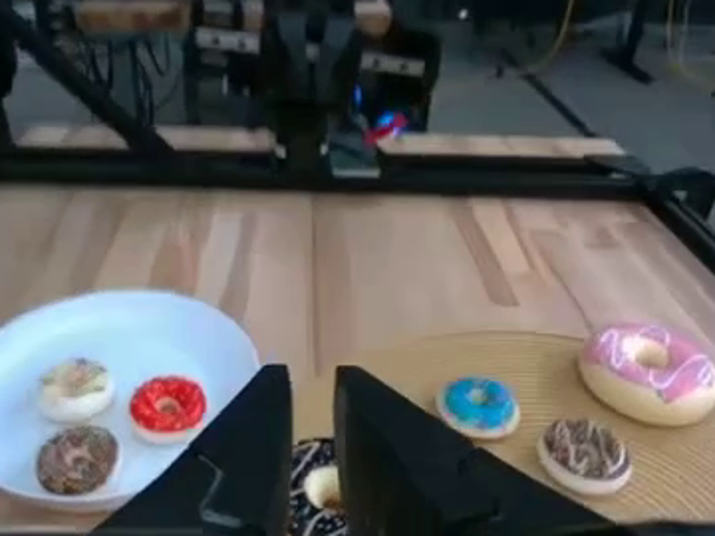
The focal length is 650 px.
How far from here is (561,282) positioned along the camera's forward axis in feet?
1.912

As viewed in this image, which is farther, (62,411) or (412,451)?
(62,411)

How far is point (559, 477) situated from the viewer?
0.383m

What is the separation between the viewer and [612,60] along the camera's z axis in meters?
4.449

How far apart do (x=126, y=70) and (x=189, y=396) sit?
1.408m

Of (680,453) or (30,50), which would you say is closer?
(680,453)

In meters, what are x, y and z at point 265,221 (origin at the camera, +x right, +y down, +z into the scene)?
(-0.093, -0.046, 0.639)

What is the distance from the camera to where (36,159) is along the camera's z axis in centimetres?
69.3

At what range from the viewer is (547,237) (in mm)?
654

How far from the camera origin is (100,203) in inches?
25.28

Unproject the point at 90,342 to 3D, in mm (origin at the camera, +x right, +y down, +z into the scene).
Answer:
(-195, 54, 447)

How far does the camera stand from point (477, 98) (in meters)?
3.609

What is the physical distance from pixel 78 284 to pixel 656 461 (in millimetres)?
437

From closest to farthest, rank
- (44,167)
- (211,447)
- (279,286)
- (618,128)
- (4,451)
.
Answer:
1. (211,447)
2. (4,451)
3. (279,286)
4. (44,167)
5. (618,128)

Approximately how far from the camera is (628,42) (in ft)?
14.646

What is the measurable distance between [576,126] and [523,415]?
125.70 inches

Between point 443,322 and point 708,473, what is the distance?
7.66 inches

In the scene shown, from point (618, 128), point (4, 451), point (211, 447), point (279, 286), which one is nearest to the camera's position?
point (211, 447)

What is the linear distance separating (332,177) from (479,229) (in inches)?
6.40

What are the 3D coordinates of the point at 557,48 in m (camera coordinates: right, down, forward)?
(1.292, -1.445, 4.537)

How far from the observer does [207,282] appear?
53.6cm

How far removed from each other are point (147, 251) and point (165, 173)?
0.483 ft

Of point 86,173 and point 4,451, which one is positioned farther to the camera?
point 86,173
